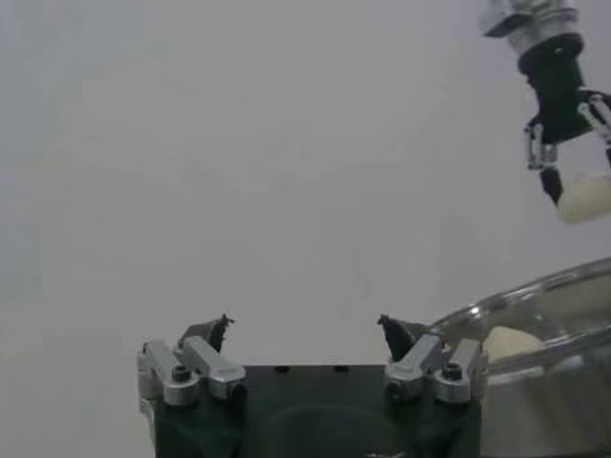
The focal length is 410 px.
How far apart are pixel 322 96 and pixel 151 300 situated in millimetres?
483

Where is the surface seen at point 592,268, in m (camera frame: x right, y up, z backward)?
(0.315, -0.043, -0.466)

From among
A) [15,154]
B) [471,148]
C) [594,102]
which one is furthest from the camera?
[471,148]

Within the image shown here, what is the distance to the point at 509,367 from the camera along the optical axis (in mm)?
276

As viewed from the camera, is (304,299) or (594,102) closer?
(594,102)

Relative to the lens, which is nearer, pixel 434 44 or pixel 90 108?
pixel 90 108

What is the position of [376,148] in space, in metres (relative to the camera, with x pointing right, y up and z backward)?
(0.132, 0.151, -0.786)

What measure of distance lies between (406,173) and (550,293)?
362mm

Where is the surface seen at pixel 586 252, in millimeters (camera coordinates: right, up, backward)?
(534, -44, -808)

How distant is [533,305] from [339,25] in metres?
0.62

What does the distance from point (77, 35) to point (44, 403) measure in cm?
62.5

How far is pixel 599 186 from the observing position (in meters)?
0.46

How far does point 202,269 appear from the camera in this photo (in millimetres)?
683

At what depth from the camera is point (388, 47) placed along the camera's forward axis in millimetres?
832

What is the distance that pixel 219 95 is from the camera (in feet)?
2.44

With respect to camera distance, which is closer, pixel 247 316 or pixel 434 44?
pixel 247 316

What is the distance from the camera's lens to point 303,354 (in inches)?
27.02

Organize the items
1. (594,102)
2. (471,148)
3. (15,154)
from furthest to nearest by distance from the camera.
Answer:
(471,148) > (15,154) > (594,102)

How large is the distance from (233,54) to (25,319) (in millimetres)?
580

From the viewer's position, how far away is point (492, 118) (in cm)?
84.7

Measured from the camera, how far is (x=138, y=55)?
2.380ft

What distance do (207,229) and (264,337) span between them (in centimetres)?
20.7

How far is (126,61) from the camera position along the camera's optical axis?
0.72 meters
